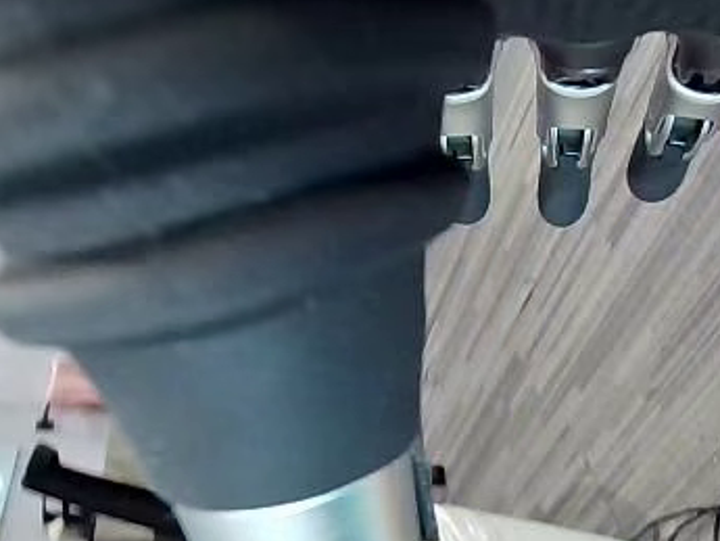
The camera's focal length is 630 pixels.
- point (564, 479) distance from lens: 1089 millimetres
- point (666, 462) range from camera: 854 millimetres
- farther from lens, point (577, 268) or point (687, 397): point (577, 268)
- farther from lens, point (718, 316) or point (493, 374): point (493, 374)
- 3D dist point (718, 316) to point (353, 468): 903 millimetres
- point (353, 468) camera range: 60 millimetres
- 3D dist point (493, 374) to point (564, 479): 362 millimetres
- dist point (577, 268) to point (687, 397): 379 millimetres
